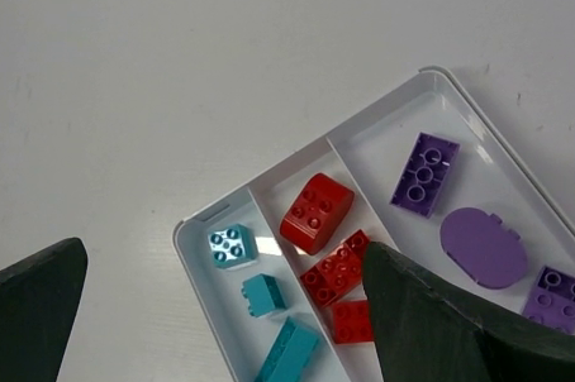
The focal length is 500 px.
Suppose the picture is reflected across a vertical line. Would the purple rectangular brick at pixel (433, 154) then sit to the right or left of the small teal brick at pixel (233, 249)?
=> left
When passing the purple rectangular brick at pixel (433, 154) over to the small teal brick at pixel (233, 249), does the object travel rightward in the photo?
=> no
